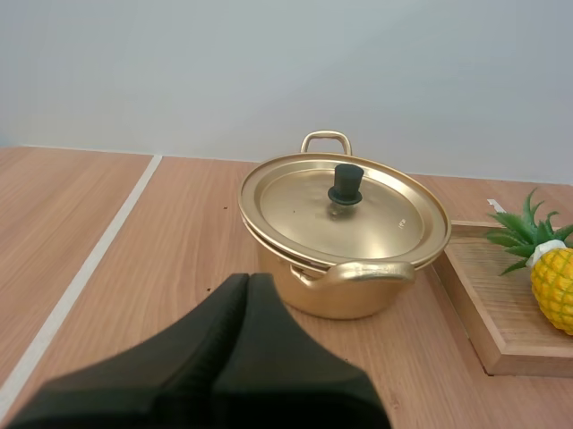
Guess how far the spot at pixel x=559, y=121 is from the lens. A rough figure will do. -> About 47 centimetres.
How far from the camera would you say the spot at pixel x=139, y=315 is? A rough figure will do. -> About 26 centimetres.
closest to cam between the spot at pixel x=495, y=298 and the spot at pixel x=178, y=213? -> The spot at pixel x=495, y=298.
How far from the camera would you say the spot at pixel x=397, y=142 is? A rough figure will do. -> About 48 centimetres.
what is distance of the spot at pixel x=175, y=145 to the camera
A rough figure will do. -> About 47 centimetres.
